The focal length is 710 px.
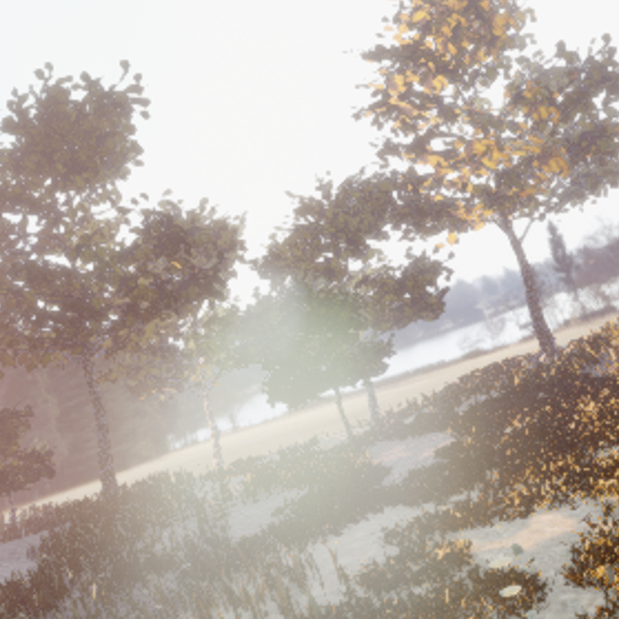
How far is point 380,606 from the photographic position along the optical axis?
50.5 feet

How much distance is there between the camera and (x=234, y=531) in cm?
2760

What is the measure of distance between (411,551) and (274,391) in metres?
19.0

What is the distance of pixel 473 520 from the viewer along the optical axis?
19503 millimetres

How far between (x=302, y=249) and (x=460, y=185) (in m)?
12.7

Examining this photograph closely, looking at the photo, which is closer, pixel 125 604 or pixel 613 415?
pixel 125 604

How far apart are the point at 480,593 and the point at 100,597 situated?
12638mm

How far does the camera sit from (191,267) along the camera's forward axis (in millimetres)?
43322

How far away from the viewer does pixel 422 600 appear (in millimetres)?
14863

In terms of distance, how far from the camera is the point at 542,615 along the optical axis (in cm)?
1345

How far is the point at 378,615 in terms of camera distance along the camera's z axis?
15394mm

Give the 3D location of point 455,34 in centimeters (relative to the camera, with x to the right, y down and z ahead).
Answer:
(1119, -2139, 5415)

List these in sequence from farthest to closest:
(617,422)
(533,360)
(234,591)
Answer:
(533,360) → (617,422) → (234,591)

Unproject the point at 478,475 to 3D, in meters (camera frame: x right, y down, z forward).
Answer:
(5.63, 5.53, 24.98)

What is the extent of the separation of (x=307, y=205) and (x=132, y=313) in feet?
79.1

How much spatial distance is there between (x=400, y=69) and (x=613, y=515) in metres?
48.4

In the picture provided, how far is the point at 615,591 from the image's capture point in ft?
44.9

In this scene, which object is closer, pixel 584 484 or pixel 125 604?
pixel 584 484

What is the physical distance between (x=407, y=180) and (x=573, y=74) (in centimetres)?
1387

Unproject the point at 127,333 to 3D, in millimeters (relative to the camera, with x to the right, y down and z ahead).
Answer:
(-12748, 1555, 48865)

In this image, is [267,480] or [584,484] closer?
[584,484]

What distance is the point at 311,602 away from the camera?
49.1ft

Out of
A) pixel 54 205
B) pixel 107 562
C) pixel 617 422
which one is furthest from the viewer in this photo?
pixel 54 205
